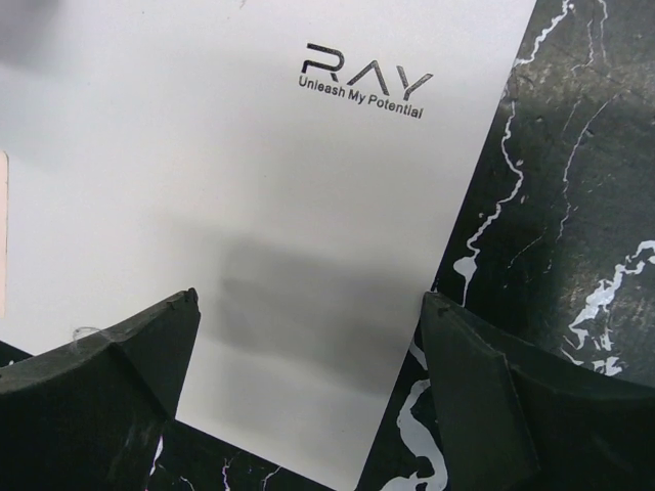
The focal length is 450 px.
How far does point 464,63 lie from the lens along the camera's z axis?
0.13 m

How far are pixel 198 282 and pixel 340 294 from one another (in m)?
0.06

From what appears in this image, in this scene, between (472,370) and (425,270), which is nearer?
(472,370)

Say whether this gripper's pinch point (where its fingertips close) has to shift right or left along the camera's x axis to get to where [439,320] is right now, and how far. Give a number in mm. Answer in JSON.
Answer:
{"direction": "right", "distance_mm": 39}

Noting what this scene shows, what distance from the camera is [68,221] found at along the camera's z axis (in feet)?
0.59

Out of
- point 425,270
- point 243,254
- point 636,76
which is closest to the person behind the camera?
point 636,76

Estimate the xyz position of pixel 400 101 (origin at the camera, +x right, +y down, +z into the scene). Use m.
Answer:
(0.023, -0.045, 0.140)

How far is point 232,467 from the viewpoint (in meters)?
0.20

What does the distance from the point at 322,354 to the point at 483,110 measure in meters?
0.10

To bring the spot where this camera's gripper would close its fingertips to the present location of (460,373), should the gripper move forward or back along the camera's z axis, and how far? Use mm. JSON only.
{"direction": "back", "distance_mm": 42}

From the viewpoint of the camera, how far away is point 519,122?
130 millimetres

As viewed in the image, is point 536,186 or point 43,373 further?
point 536,186

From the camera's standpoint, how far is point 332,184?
15.4cm

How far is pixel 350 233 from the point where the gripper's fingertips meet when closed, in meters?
0.03

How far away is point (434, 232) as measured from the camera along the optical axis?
0.15 metres

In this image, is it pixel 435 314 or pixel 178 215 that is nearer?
pixel 435 314

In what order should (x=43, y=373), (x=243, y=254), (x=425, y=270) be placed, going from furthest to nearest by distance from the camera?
(x=243, y=254) > (x=425, y=270) > (x=43, y=373)

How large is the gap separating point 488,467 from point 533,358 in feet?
0.08

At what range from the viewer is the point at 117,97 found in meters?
0.17

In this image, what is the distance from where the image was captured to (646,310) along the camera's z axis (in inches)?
5.10

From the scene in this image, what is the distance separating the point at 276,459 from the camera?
0.627 feet

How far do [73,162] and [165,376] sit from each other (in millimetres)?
103

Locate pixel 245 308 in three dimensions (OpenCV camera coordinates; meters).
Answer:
(-0.033, 0.025, 0.177)

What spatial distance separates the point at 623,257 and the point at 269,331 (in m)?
0.12

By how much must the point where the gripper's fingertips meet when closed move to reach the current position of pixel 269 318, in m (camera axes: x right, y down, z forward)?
(-0.016, 0.010, 0.026)

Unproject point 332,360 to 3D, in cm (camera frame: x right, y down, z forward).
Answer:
(0.2, 4.4, 17.0)

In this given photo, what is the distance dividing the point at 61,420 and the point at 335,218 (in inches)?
4.06
